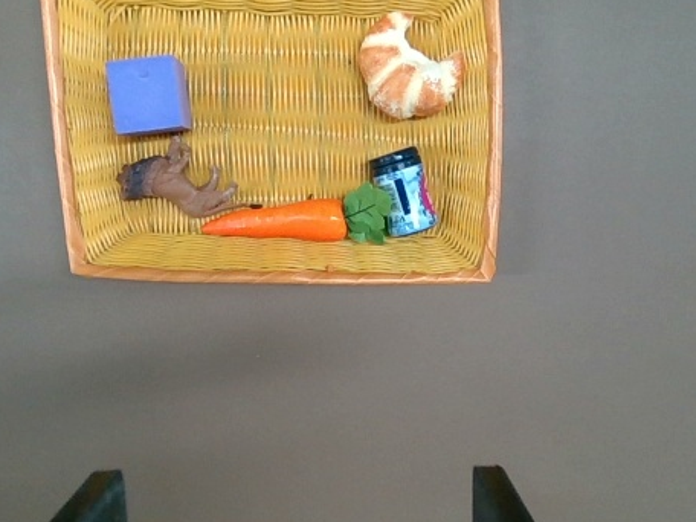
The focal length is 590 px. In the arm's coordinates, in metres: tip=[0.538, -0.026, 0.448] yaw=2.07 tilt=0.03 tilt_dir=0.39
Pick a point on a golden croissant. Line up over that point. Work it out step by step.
Golden croissant: pixel (409, 84)
Going straight down, the gripper lands at: (326, 262)
Offset right in the image ≈ 0.078 m
Offset up in the image ≈ 0.161 m
Image right, in the arm's axes = (cos(yaw), sin(yaw)) = (cos(2.07), sin(2.07)) = (-0.479, 0.878)
Image up, in the arm's axes = (-sin(yaw), cos(yaw)) = (-0.878, -0.479)
Move = offset right × image right + offset up × image up = 0.078 × (-0.479, 0.878) + 0.161 × (-0.878, -0.479) = (-0.179, -0.009) m
Goal = tip + move = (0.538, -0.026) + (-0.179, -0.009) = (0.359, -0.035) m
Distance to move = √((-0.179)² + (-0.009)²) = 0.179 m
Already lined up (within 0.02 m)? 0.179 ≥ 0.02, so no
